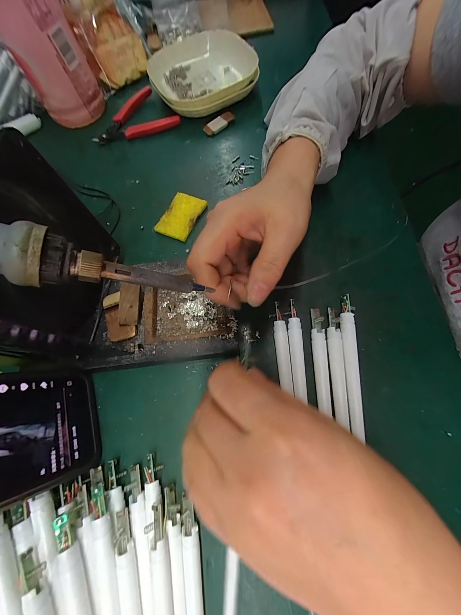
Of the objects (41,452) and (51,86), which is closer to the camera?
(41,452)

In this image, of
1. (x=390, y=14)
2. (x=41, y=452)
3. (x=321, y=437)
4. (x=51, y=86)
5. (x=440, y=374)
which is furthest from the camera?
(x=51, y=86)

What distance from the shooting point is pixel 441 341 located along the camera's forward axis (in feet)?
0.630

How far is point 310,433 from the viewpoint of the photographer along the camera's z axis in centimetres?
9.1

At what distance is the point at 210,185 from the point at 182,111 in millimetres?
119

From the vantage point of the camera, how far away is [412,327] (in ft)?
0.652

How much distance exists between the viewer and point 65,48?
0.276 m

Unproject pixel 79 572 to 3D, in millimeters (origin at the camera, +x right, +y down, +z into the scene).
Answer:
(-92, 161, 138)

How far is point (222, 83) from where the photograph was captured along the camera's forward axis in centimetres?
34.3

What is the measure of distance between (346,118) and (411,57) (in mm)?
60

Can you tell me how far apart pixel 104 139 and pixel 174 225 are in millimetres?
190

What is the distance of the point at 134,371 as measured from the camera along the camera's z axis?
0.206 metres

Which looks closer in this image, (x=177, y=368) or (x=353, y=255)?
(x=177, y=368)

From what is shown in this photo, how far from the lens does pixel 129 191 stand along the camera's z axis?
0.283m

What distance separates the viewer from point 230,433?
0.342 ft

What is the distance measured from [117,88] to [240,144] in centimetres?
23.3

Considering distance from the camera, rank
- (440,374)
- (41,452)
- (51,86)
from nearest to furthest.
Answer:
(41,452)
(440,374)
(51,86)

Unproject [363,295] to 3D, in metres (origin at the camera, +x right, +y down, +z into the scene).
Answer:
(0.123, -0.011, 0.209)

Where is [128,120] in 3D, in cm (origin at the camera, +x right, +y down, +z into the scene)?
(-14.8, -27.0, 32.7)

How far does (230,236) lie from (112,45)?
42.9 centimetres

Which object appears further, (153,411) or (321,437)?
(153,411)

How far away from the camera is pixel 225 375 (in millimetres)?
116

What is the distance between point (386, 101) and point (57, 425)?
41.5 centimetres
